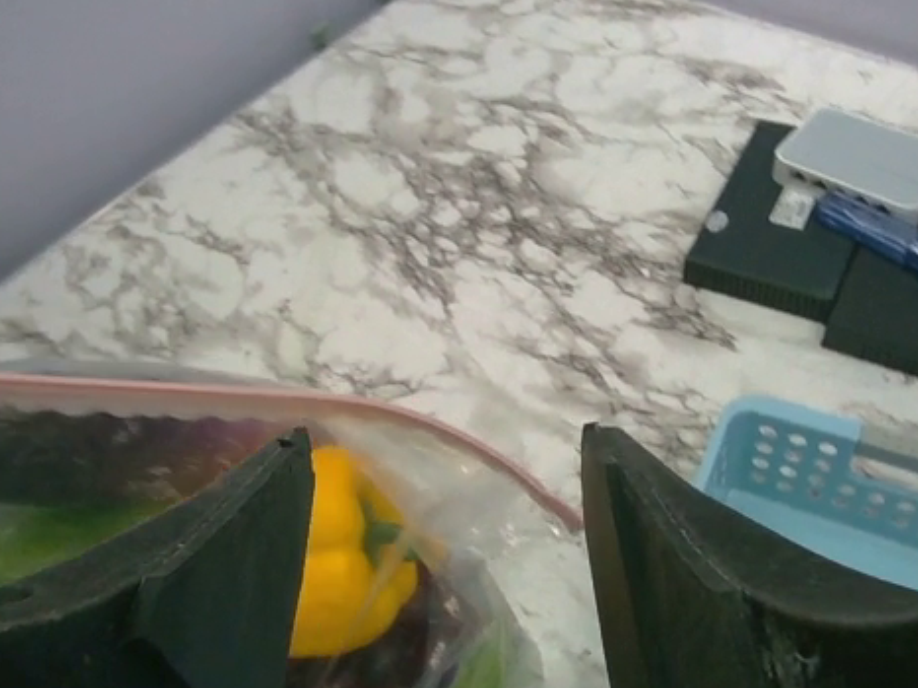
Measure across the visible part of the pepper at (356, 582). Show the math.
Physical size ≈ 5.8 cm
Opposite edges: (349, 650), (369, 479)
Size in pixels = √((369 - 349)² + (650 - 479)²) = 172 px
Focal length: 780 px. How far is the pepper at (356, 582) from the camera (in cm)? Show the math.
Depth = focal length · physical size / size in pixels = 780 · 5.8 / 172 = 26.3 cm
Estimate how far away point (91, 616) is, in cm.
6.6
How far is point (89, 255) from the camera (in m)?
0.69
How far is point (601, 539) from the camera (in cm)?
13.0
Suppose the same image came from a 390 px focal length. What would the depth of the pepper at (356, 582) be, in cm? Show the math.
Depth = focal length · physical size / size in pixels = 390 · 5.8 / 172 = 13.2 cm
